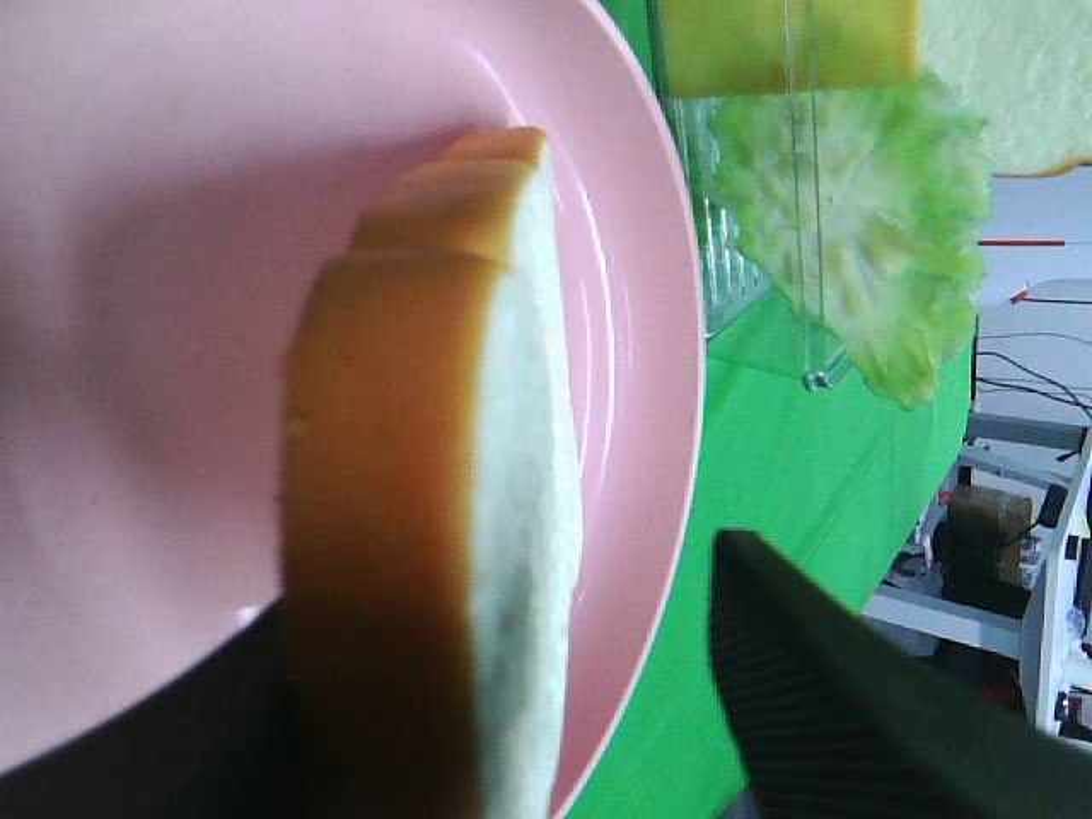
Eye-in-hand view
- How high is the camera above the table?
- 13.6 centimetres.
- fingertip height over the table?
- 6.8 centimetres.
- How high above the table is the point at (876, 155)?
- 6.5 centimetres.
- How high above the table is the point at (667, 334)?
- 2.1 centimetres.
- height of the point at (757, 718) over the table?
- 9.6 centimetres.
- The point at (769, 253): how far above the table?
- 2.8 centimetres.
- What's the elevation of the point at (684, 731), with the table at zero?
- 0.0 centimetres.
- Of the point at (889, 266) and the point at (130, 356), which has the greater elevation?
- The point at (889, 266).
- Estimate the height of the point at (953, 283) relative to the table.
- 8.9 centimetres.
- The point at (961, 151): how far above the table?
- 8.8 centimetres.
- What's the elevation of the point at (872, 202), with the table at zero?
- 6.5 centimetres.
